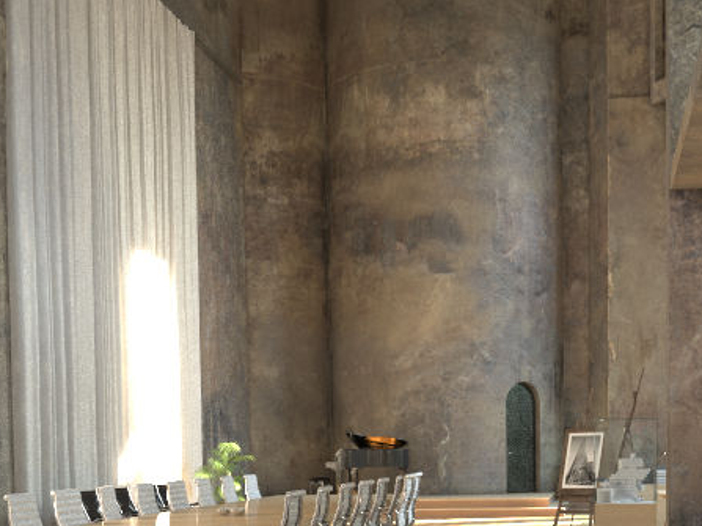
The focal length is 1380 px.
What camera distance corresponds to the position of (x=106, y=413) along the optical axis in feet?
65.8

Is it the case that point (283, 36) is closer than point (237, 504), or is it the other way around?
point (237, 504)

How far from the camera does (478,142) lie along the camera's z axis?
93.8 ft

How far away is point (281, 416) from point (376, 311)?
9.80 ft

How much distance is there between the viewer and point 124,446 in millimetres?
20809

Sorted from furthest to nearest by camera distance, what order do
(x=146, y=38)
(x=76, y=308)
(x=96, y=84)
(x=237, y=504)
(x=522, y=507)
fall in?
(x=522, y=507) > (x=146, y=38) > (x=96, y=84) > (x=76, y=308) > (x=237, y=504)

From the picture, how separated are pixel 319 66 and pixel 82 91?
37.1ft

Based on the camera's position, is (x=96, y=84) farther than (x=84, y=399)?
Yes

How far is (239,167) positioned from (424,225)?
3983mm

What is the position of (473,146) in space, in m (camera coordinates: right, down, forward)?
(2.45, -2.25, 28.56)

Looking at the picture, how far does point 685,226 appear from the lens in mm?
14241

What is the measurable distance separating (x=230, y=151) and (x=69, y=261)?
973cm

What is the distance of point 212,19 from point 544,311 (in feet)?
28.4

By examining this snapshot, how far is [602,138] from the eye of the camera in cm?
2928

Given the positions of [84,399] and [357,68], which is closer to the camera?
[84,399]

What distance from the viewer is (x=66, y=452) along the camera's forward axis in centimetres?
1856

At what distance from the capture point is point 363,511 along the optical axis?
38.7 ft

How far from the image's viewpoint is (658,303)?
2102 cm

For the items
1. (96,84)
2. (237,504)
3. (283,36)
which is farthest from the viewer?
(283,36)

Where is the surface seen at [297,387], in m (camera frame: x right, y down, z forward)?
(-1.14, 2.60, 29.38)

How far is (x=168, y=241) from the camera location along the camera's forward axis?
2369cm

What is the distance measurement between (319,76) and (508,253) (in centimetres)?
586

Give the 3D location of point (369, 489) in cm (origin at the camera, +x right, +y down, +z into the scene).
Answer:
(16, 194, 1186)
